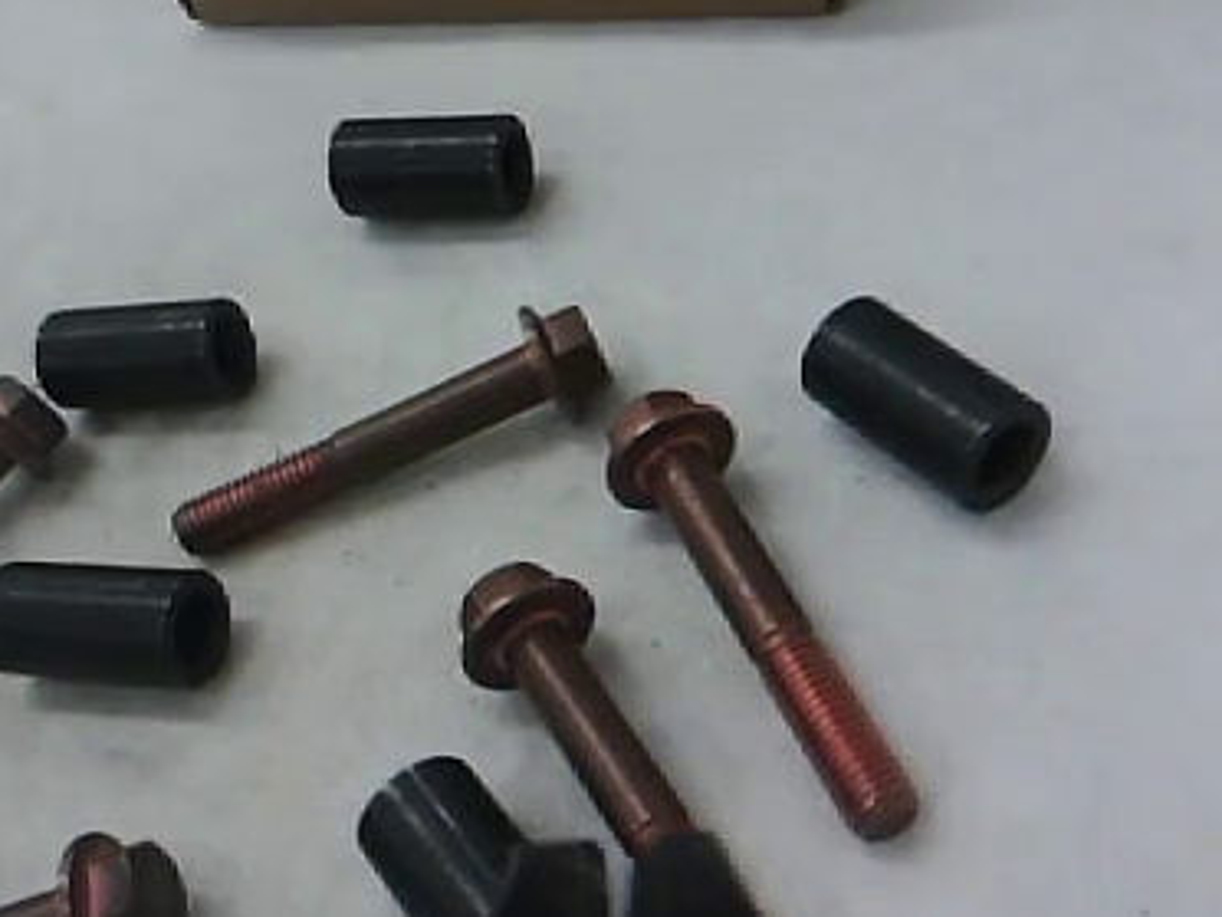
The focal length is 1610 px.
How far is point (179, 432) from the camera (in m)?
0.289
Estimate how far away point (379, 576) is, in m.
0.257
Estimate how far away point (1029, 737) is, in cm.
21.0
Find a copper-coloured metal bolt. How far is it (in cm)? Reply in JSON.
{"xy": [113, 915], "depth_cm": 20.7}
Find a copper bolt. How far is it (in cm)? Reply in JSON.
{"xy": [527, 619], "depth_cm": 22.1}
